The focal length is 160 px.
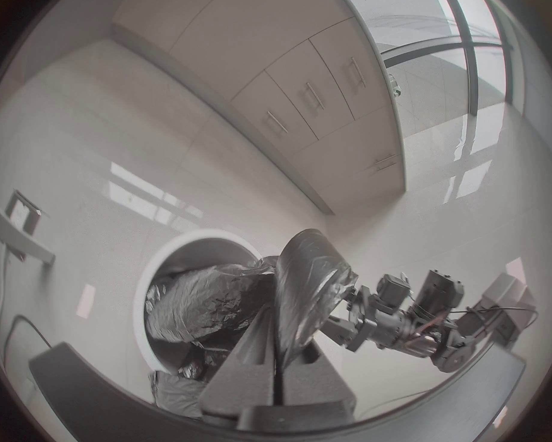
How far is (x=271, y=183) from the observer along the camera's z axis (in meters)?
0.896

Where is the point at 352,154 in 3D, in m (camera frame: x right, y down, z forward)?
(0.466, -0.407, 0.848)

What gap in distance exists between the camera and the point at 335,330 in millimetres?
138

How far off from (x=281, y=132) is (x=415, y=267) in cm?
122.0

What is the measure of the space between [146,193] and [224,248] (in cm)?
31.1

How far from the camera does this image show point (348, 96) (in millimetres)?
565

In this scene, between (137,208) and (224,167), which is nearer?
(137,208)

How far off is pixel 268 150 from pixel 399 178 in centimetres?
99.0

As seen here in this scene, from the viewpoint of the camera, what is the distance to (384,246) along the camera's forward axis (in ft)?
3.357

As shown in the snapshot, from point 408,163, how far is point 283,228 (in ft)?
4.328

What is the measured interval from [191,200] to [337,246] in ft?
3.903

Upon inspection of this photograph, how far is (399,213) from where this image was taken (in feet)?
3.395

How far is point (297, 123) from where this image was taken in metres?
0.714

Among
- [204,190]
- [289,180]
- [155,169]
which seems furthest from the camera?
[289,180]

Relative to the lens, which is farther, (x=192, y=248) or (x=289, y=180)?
(x=289, y=180)

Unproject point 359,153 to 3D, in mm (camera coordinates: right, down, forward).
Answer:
(511, -413, 838)

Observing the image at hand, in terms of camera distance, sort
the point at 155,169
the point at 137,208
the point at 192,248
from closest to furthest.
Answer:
the point at 192,248
the point at 137,208
the point at 155,169

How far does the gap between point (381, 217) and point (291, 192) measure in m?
0.772

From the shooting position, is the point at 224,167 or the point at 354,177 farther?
the point at 354,177

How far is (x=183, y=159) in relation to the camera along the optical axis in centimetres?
47.6

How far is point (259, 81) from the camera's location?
0.538m

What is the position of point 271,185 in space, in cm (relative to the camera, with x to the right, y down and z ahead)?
(-2.8, -20.9, 89.1)

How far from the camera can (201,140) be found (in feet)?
1.855
